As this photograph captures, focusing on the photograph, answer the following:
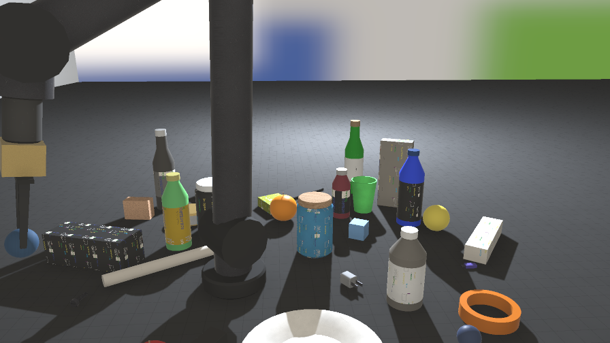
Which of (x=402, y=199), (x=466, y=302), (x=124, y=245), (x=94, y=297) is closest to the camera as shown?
(x=466, y=302)

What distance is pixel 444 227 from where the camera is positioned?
1.10 m

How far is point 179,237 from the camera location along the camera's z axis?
1.01 m

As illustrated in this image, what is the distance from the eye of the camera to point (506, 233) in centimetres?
110.6

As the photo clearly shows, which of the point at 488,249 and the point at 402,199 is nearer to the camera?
the point at 488,249

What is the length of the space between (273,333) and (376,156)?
123.8cm

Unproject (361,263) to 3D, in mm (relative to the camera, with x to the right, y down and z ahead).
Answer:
(125, 203, 957)

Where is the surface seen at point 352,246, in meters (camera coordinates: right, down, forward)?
(0.113, 0.179, 1.036)

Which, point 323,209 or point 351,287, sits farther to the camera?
point 323,209

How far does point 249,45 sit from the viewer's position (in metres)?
0.74

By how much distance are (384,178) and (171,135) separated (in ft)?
4.51

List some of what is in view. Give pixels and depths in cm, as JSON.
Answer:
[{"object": "ball", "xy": [436, 218], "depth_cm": 108.8}, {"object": "cube", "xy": [358, 229], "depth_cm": 106.3}, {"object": "bottle", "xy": [410, 190], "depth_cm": 111.8}, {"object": "hammer", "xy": [155, 265], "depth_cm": 90.8}]

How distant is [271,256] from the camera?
3.238ft

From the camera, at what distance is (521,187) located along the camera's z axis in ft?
4.78

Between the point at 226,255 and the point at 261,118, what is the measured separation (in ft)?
6.68

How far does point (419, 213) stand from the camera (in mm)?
1144

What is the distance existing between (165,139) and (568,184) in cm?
132.3

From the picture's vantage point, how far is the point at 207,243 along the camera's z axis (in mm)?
842
